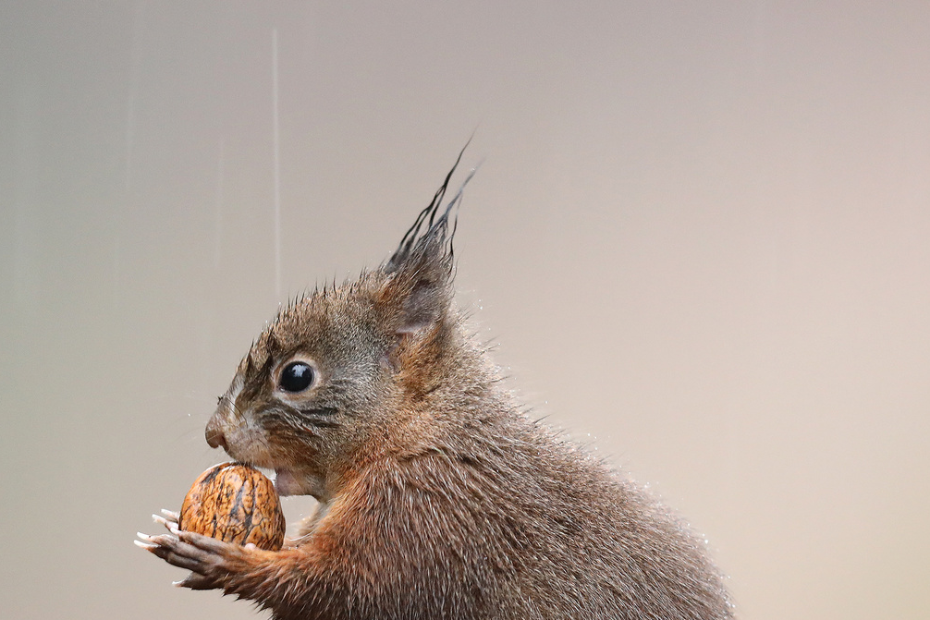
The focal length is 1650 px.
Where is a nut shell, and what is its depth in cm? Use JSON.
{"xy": [235, 506], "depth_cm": 54.4}
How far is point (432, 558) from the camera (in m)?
0.520
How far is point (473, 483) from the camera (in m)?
0.537
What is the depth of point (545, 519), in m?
0.530
